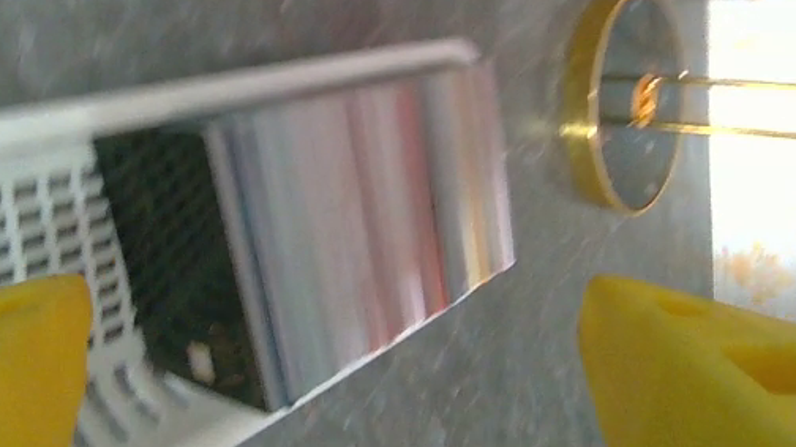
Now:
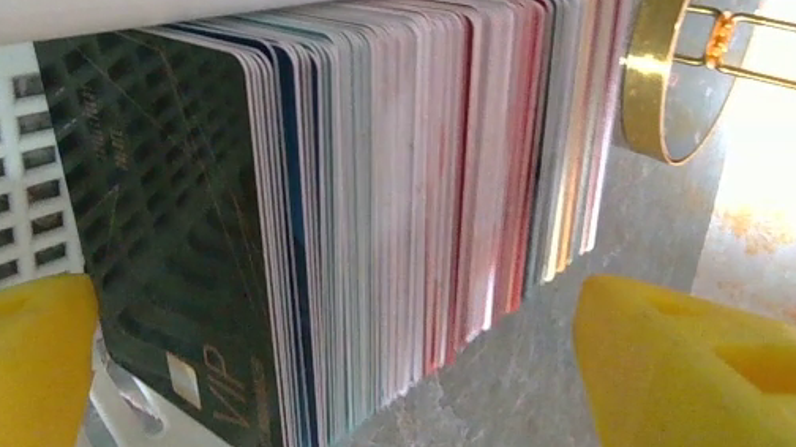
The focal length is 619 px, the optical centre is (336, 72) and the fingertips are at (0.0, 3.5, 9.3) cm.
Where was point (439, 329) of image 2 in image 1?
[376, 314]
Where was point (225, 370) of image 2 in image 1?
[224, 348]
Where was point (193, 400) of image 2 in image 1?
[208, 377]
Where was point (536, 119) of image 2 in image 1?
[424, 163]
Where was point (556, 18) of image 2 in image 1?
[426, 91]
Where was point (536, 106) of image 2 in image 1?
[422, 154]
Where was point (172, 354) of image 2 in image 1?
[192, 349]
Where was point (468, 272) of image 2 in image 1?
[392, 274]
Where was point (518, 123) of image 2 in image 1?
[410, 167]
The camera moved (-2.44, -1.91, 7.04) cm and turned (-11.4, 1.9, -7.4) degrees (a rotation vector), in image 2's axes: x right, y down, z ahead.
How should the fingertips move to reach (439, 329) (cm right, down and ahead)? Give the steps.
Same point in image 1: (376, 314)
Lens distortion: small
With the camera's turn undone = (376, 314) rotated by (11.4, -1.9, 7.4) degrees = (332, 182)
Shift in y = 182 − 329 = -147 px
Pixels from centre = 182 − 72 = 110 px
Depth = (focal length × move down − pixels from centre × move ahead) / shift = (619 × (-1.91) − 110 × 7.04) / (-147) = (-1182.29 − 774.4) / (-147) = -1956.69 / (-147) = 13.3 cm
Right of the camera = (x − centre x) × depth / focal length = (439 − 336) × 13.3 / 619 = 2.2 cm
Down from the camera = (y − centre y) × depth / focal length = (329 − 72) × 13.3 / 619 = 5.5 cm
Offset = (right, down, depth) − fingertips = (2.2, 5.5, 13.3) − (0.0, 3.5, 9.3) = (2.2, 2.0, 4.0) cm
Between the fingers? no
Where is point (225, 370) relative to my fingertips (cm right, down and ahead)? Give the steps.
Same point in image 1: (224, 348)
Lens distortion: small
With the camera's turn undone = (224, 348) rotated by (11.4, -1.9, 7.4) degrees = (185, 196)
Shift in y = 196 − 370 = -174 px
Pixels from centre = 196 − 72 = 124 px
Depth = (focal length × move down − pixels from centre × move ahead) / shift = (619 × (-1.91) − 124 × 7.04) / (-174) = (-1182.29 − 872.96) / (-174) = -2055.25 / (-174) = 11.8 cm
Right of the camera = (x − centre x) × depth / focal length = (225 − 336) × 11.8 / 619 = -2.1 cm
Down from the camera = (y − centre y) × depth / focal length = (370 − 72) × 11.8 / 619 = 5.7 cm
Offset = (right, down, depth) − fingertips = (-2.1, 5.7, 11.8) − (0.0, 3.5, 9.3) = (-2.1, 2.2, 2.5) cm
Between the fingers? no
